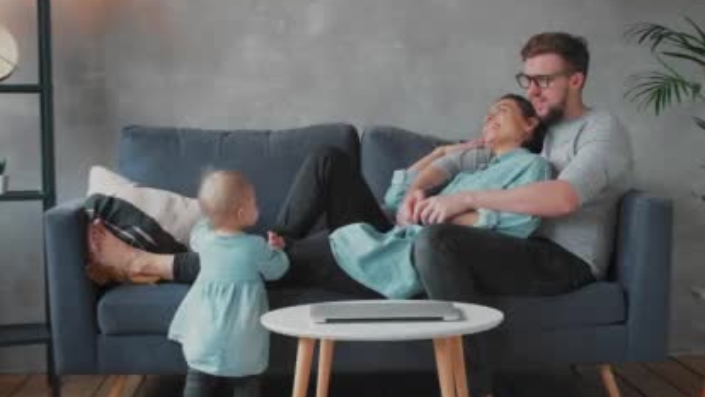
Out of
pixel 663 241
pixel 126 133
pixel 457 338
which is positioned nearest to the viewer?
pixel 457 338

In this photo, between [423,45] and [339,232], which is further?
[423,45]

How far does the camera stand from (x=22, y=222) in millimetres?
4272

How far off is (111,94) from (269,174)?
723mm

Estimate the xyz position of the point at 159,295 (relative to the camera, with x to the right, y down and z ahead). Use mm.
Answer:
(-524, 263, 3360)

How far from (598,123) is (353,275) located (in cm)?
84

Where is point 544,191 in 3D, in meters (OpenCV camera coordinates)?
(0.52, -0.02, 3.34)

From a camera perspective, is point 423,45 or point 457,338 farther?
point 423,45

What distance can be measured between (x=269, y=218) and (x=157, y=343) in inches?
25.1

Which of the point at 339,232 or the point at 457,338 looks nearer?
the point at 457,338

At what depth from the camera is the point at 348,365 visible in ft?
11.1

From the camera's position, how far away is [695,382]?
155 inches

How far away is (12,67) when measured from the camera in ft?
12.8

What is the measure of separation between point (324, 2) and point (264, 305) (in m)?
1.42

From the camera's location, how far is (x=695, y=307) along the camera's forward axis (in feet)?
14.5

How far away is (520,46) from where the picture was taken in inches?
170

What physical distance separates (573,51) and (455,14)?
0.79 metres

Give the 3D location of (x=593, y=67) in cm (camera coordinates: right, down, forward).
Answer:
(86, -47, 433)

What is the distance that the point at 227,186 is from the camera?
316 cm

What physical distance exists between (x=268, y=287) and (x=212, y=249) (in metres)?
0.24

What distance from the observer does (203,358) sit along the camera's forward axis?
3187mm

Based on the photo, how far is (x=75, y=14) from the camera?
4.22 meters

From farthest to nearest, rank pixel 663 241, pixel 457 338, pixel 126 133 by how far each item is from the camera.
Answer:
pixel 126 133 → pixel 663 241 → pixel 457 338
